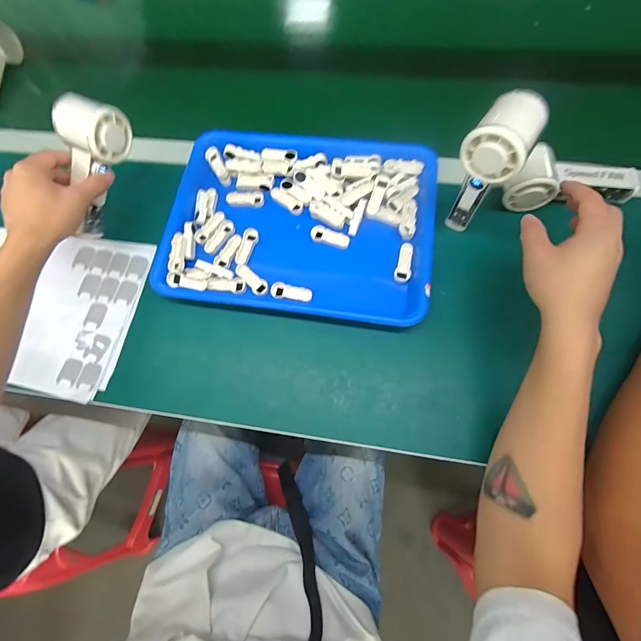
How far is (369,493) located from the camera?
49.2 cm

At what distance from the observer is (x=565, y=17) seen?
1.741 feet

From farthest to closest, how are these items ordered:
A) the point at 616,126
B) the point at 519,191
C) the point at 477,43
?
the point at 477,43, the point at 616,126, the point at 519,191

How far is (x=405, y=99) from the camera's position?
681 millimetres

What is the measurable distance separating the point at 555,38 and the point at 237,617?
0.965 m

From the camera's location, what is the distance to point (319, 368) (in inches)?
15.10

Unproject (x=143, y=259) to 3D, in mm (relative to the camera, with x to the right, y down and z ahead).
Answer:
(-237, -82, 443)

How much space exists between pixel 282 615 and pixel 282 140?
0.612 meters

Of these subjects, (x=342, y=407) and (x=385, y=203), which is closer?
(x=342, y=407)

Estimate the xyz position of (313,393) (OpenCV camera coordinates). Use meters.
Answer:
(-0.008, 0.083, 0.377)

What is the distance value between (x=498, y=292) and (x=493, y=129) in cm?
17.2

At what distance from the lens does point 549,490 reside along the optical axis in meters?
0.264

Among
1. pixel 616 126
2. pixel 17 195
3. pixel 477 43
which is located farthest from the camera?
pixel 477 43

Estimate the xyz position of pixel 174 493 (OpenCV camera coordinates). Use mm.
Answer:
(-223, 263, 504)

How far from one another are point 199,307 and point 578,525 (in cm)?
42.4

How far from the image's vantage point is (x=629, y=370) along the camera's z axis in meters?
0.344

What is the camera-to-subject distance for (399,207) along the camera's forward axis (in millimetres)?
433

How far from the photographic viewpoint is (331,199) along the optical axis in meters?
0.431

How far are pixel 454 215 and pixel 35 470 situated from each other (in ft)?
2.456

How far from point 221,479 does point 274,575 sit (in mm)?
147

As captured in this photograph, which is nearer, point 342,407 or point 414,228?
point 342,407

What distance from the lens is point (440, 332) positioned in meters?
0.389

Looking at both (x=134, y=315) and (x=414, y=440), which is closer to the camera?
(x=414, y=440)
